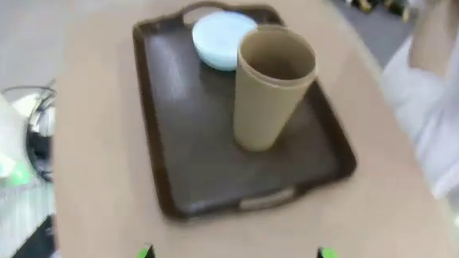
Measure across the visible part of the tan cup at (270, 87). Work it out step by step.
Actual span ≈ 7.7 cm
Edge pixels: (235, 86), (306, 90)
Span in pixels = √((306 - 235)² + (90 - 86)²) = 71 px
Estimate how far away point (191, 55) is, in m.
0.479
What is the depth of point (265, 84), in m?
0.269
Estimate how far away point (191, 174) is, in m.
0.395
